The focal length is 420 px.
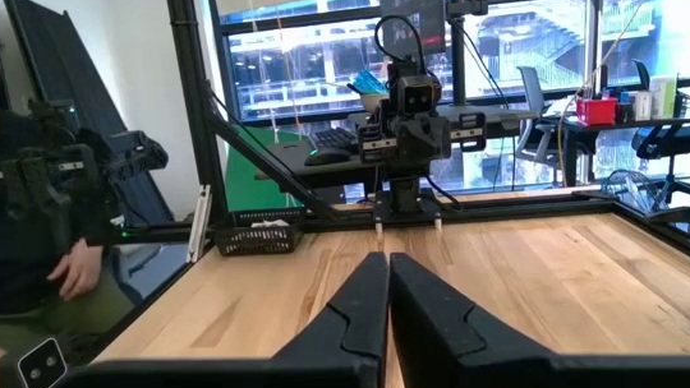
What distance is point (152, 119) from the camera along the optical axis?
333.9cm

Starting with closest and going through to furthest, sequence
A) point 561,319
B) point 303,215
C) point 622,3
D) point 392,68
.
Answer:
point 561,319 → point 392,68 → point 303,215 → point 622,3

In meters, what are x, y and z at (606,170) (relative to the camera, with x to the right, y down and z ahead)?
(1.984, -0.179, 3.090)

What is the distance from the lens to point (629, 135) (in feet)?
9.905

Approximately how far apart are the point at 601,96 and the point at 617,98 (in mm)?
78

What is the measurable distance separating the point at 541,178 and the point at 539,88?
2.473 feet

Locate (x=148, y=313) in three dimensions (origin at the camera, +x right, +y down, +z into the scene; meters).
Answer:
(-0.256, 0.156, 0.543)

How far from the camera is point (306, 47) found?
132.23 inches

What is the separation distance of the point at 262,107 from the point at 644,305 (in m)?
3.346

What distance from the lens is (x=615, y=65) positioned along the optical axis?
10.588 feet

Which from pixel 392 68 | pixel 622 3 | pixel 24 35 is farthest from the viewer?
pixel 622 3

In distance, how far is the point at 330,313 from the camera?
7.2 cm

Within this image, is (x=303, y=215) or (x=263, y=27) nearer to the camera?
(x=303, y=215)

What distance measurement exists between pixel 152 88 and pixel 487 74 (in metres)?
2.668

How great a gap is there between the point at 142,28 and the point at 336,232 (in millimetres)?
3145

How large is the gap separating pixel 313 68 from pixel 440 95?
296.0 cm

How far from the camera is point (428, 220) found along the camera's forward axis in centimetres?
74.6

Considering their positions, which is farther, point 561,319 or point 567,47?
point 567,47

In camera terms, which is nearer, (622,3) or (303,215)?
(303,215)

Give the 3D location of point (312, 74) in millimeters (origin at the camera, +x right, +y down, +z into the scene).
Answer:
(-264, -975, 3404)

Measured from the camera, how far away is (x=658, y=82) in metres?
2.042

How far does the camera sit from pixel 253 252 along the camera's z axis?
0.701m

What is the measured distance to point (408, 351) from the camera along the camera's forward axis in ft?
0.273
